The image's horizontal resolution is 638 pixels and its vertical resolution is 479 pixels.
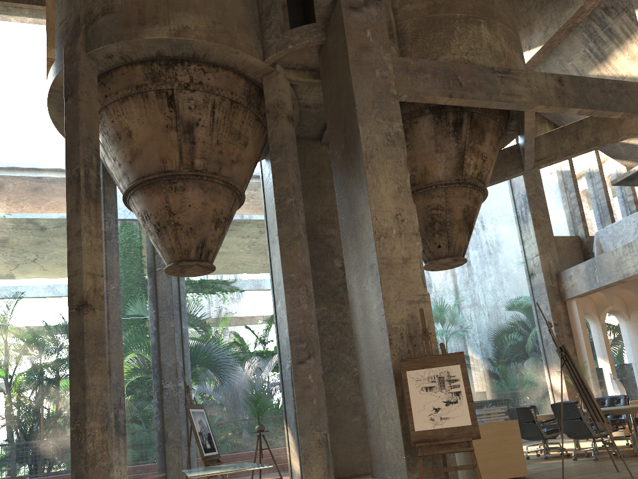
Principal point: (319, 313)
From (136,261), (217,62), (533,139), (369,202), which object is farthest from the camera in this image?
(136,261)

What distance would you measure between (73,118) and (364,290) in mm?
4557

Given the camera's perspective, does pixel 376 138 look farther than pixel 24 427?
No

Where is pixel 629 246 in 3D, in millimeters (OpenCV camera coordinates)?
(6634, -1442, 11695)

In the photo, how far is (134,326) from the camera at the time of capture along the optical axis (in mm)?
44197

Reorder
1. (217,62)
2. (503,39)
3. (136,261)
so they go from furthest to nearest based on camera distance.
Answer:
(136,261)
(503,39)
(217,62)

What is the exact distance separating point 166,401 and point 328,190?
206 inches

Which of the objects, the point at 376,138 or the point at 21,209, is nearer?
the point at 376,138

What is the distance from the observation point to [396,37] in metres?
8.83

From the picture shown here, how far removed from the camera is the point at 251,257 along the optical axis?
169 ft

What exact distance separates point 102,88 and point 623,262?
35.2ft

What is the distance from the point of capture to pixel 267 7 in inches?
326

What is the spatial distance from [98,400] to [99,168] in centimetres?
312

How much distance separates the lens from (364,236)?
6.89 meters

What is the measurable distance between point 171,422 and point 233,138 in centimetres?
556

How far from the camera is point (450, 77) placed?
28.4 ft

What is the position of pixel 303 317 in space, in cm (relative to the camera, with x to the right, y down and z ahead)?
(-21, 5, 763)

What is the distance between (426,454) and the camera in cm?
550

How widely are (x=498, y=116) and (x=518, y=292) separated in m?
50.1

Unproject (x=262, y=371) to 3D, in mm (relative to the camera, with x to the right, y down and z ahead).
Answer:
(-4432, 4538, 43035)

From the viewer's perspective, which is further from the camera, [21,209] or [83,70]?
[21,209]

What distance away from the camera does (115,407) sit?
941cm

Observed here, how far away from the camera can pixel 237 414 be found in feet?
132
